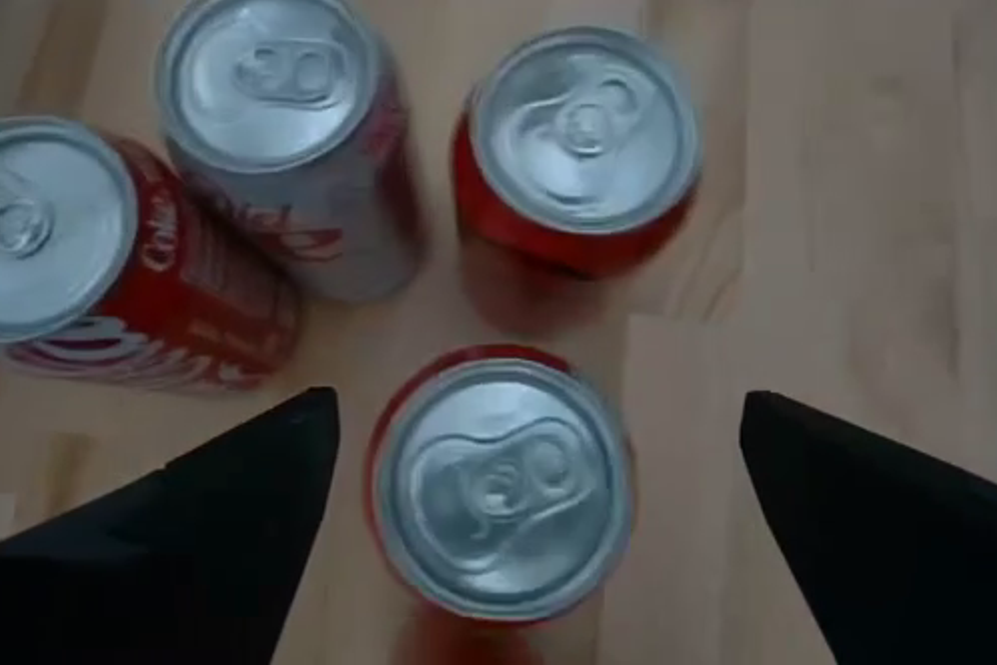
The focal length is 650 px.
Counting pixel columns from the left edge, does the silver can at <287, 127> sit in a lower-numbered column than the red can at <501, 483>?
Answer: yes
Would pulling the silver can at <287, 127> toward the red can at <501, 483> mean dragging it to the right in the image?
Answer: yes
